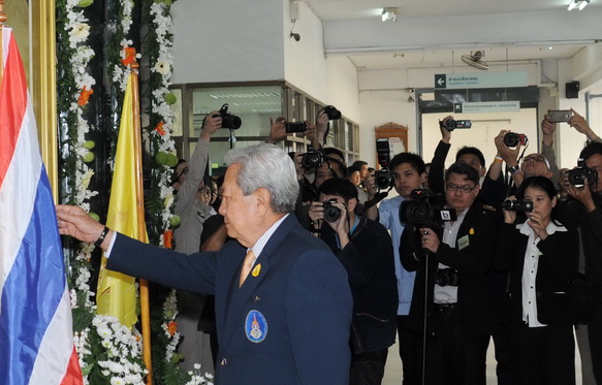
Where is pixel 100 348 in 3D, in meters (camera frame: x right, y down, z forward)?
(-0.65, 0.51, 3.13)

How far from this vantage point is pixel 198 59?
986 centimetres

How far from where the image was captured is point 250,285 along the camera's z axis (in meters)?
2.56

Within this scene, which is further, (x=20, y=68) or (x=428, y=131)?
(x=428, y=131)

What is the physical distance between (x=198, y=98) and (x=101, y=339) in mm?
6918

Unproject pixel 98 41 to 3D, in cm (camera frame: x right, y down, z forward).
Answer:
(-82, -61, 389)

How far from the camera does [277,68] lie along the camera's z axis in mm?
9844

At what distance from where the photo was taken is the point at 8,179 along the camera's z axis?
2327 mm

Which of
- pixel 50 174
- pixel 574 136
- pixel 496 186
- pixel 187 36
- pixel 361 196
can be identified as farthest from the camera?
pixel 574 136

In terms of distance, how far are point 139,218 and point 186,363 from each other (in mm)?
2209

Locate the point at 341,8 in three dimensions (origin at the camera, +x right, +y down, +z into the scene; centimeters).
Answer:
(49, -228, 1224)

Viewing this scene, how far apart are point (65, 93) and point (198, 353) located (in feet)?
7.64

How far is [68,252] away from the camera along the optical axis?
11.8 feet

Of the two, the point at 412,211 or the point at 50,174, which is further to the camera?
the point at 412,211

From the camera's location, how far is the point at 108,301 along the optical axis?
3.48 m

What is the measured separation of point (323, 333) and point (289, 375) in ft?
0.52

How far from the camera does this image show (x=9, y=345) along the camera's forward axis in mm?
2303

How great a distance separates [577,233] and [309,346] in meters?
2.94

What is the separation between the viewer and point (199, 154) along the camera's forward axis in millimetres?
5022

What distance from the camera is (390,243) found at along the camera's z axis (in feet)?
15.8

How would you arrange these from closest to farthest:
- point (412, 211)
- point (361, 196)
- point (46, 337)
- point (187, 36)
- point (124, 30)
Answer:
point (46, 337) → point (124, 30) → point (412, 211) → point (187, 36) → point (361, 196)

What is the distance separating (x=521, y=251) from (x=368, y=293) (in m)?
0.99

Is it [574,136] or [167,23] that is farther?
[574,136]
